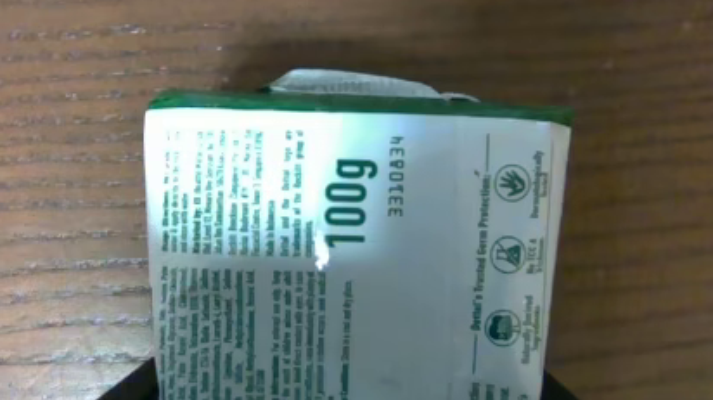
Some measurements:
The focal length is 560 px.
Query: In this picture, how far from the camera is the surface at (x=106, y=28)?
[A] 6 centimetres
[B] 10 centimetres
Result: [B]
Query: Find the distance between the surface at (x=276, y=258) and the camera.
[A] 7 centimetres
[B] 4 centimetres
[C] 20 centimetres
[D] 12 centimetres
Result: [A]
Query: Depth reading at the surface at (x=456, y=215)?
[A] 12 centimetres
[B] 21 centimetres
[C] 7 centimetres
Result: [C]
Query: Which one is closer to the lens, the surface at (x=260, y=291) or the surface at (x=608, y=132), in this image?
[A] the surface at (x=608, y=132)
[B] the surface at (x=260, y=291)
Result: [B]
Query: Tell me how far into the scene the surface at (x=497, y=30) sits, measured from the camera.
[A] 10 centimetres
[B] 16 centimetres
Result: [A]
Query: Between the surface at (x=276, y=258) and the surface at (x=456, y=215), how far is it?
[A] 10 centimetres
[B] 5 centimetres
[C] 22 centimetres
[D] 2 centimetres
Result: [D]
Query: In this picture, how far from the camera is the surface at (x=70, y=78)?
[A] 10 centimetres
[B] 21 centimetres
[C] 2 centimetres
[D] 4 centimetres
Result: [A]
